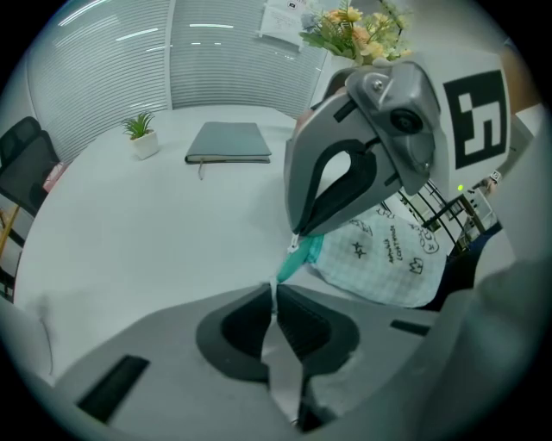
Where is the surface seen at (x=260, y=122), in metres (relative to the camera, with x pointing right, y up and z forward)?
(-0.053, 0.347, 0.397)

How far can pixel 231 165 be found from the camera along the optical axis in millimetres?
203

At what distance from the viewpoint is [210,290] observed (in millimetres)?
95

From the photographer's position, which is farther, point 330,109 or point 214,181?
point 214,181

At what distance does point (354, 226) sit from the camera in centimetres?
12.7

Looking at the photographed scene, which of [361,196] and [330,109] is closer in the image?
[330,109]

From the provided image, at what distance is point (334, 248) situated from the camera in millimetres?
118

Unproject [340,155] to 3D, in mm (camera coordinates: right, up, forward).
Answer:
(200, 199, 352)

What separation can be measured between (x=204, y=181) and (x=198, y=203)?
4.4cm

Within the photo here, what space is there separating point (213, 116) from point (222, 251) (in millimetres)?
524

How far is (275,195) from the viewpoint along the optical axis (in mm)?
180

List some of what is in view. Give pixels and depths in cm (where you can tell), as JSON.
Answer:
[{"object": "small potted plant", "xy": [141, 135]}, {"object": "grey notebook", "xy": [228, 142], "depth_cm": 22.4}, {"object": "white table", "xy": [129, 224]}, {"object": "pouch", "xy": [388, 254], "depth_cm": 9.9}, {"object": "teal zipper strip", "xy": [306, 251], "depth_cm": 11.6}]

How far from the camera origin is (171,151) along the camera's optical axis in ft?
0.675

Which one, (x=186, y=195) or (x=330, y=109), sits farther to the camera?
(x=186, y=195)

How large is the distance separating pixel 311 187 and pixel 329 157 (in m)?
0.029

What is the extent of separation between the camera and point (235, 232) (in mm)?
134

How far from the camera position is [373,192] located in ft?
0.341

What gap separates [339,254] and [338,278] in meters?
0.023
